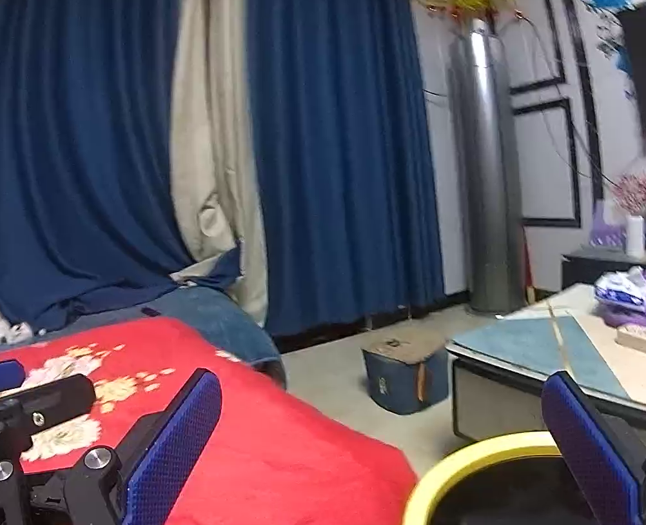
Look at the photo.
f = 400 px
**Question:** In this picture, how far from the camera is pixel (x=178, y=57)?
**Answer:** 1654 millimeters

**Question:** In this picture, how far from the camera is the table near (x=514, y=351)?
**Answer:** 786 millimeters

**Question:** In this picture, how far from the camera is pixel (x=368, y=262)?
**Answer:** 2253 millimeters

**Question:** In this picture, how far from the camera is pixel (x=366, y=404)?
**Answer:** 1485 millimeters

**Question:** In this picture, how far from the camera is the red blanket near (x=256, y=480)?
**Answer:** 279 millimeters

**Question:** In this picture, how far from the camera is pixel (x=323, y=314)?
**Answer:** 2192 millimeters

